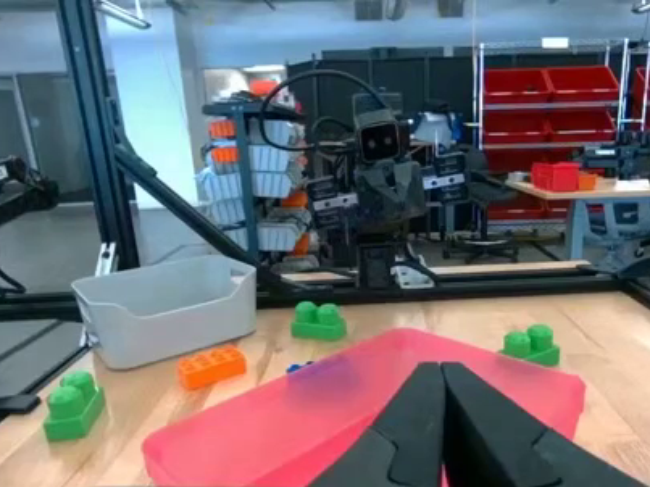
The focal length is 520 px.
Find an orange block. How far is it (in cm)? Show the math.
Position in the image: (212, 365)
Edge pixels: (179, 376), (244, 356)
Span in the image = √((244 − 179)² + (376 − 356)²) = 68 px
Real span ≈ 6.6 cm
Distance = focal length × real span / span in the image = 520 × 6.6 / 68 = 50.5 cm
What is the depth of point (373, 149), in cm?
57.6
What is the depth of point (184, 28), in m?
4.604
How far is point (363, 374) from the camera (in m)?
0.445
